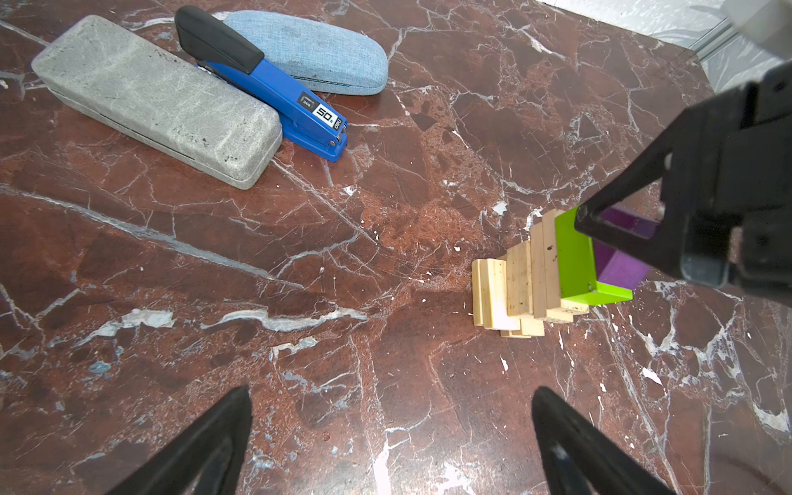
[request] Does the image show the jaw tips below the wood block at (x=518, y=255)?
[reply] Yes.
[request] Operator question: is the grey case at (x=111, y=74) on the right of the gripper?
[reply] no
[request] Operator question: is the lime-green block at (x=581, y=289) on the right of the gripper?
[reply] yes
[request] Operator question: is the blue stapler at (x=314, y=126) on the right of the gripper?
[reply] no
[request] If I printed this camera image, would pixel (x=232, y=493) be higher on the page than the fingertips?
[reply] No.
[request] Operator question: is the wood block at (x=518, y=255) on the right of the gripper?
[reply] yes
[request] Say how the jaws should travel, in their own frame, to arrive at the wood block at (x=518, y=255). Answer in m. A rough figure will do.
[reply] It's 0.12 m to the right, 0.03 m down and 0.16 m forward.
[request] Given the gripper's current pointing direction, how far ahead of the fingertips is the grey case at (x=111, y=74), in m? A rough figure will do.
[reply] 0.19 m more.
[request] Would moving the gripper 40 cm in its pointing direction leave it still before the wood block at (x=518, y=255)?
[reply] no
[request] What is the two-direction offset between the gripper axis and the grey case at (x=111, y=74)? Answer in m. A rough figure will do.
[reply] The sideways and vertical offset from the gripper's axis to the grey case at (x=111, y=74) is 0.21 m to the left and 0.10 m up.
